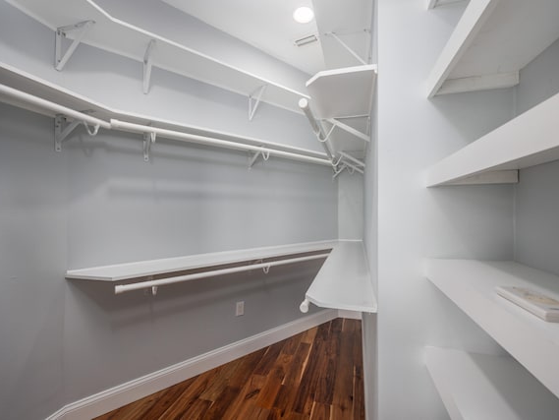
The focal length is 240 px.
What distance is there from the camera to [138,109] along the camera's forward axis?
1.56m

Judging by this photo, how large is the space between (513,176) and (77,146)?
6.31 ft

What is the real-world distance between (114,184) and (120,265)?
475 mm

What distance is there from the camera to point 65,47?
4.31 ft

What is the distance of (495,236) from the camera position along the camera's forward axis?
2.40ft

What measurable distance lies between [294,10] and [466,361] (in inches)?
82.7

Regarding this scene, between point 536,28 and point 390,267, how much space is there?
0.69 metres

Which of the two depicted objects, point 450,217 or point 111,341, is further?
point 111,341

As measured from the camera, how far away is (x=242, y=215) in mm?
2031

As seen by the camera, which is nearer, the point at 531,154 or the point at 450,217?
the point at 531,154

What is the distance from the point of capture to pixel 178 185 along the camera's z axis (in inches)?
67.9

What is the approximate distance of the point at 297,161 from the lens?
7.74 feet

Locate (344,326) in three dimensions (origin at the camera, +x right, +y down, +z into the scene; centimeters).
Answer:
(69, 122, 252)

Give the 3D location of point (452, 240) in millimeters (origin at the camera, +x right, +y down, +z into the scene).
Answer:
(570, 100, 767)

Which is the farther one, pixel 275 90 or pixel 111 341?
pixel 275 90

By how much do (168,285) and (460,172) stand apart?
172cm

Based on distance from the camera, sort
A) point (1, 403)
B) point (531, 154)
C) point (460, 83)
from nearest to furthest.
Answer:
point (531, 154) → point (460, 83) → point (1, 403)

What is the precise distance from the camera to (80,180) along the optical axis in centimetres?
139

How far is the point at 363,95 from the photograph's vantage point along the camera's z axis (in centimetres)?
105

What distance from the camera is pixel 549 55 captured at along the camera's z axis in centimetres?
56

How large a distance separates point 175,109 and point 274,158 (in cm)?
86

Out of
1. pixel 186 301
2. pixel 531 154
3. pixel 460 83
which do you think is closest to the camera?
pixel 531 154

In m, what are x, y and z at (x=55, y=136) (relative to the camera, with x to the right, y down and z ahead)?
(-1.13, -0.37, 1.30)
